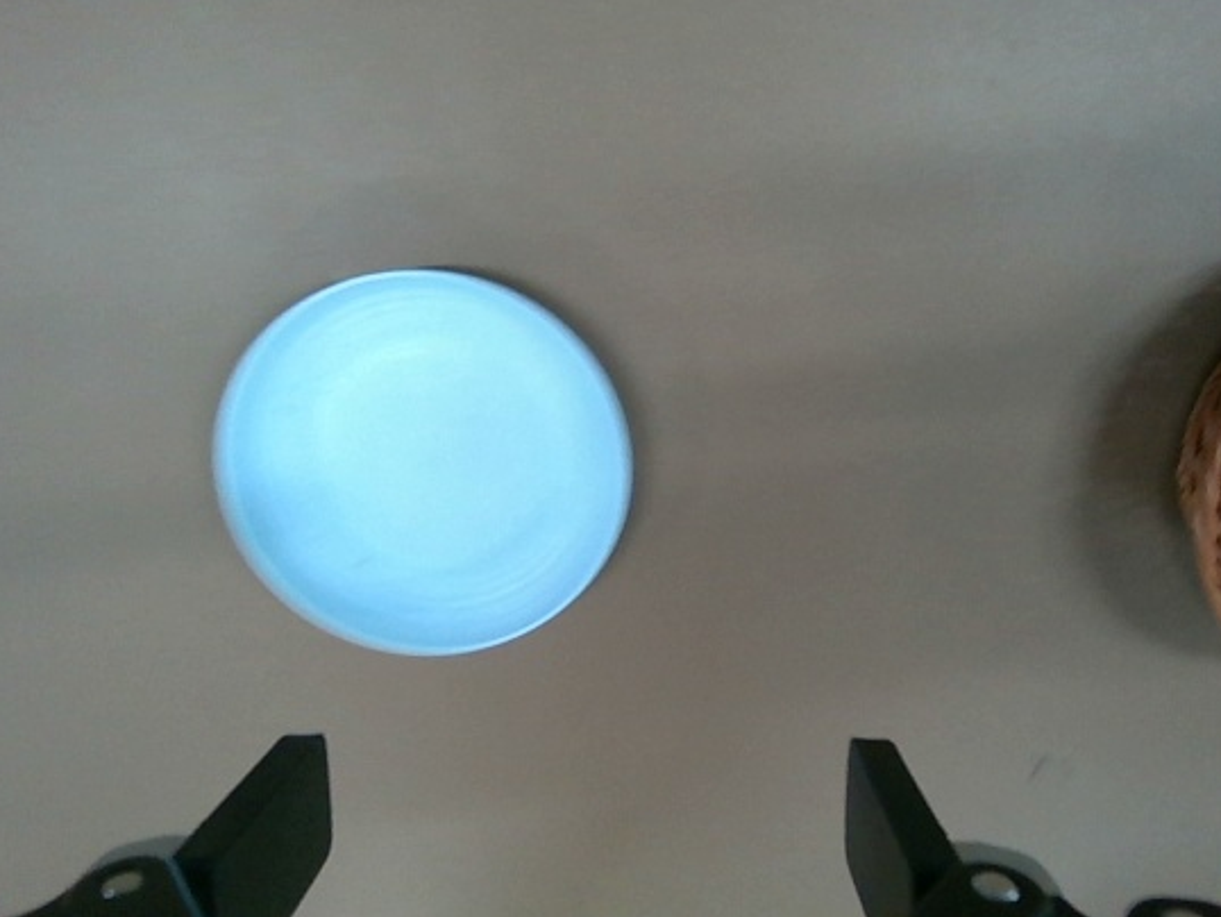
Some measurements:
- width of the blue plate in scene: 0.201 metres
